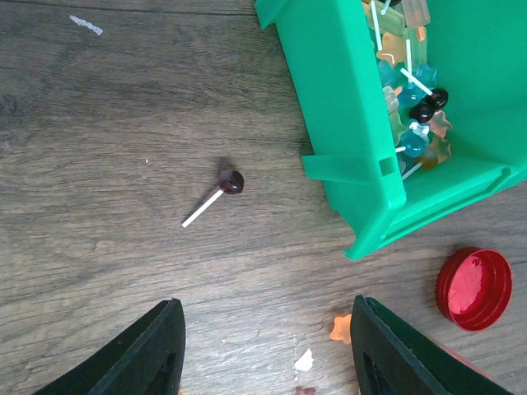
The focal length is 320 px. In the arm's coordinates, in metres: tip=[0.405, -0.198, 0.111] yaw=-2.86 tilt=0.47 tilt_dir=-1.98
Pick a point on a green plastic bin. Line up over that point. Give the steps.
Green plastic bin: at (476, 37)
Going straight down, the gripper lands at: (216, 247)
Offset right in the image: about 0.145 m
Offset up in the image: about 0.118 m
Image right, in the arm's axes = (cos(yaw), sin(yaw)) = (cos(-2.86), sin(-2.86)) = (-0.961, -0.278)
Image up, in the arm's axes = (-sin(yaw), cos(yaw)) = (0.278, -0.961)
Move = offset right * image right + offset up * image up = 0.145 * (-0.961, -0.278) + 0.118 * (0.278, -0.961) = (-0.107, -0.154) m
New position = tip + move = (0.405, -0.198) + (-0.107, -0.154) = (0.298, -0.352) m
Distance to move = sqrt((-0.107)^2 + (-0.154)^2) = 0.188 m
Lined up before moving (within 0.02 m)? 0.188 >= 0.02, so no
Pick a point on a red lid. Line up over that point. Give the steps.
Red lid: at (474, 280)
Going straight down, the gripper lands at: (216, 247)
Offset right in the image: about 0.206 m
Offset up in the image: about -0.044 m
Image right, in the arm's axes = (cos(yaw), sin(yaw)) = (cos(-2.86), sin(-2.86)) = (-0.961, -0.278)
Image up, in the arm's axes = (-sin(yaw), cos(yaw)) = (0.278, -0.961)
Move = offset right * image right + offset up * image up = 0.206 * (-0.961, -0.278) + (-0.044) * (0.278, -0.961) = (-0.210, -0.015) m
New position = tip + move = (0.405, -0.198) + (-0.210, -0.015) = (0.195, -0.213) m
Distance to move = sqrt((-0.210)^2 + (-0.015)^2) = 0.211 m
Lined up before moving (within 0.02 m)? 0.211 >= 0.02, so no
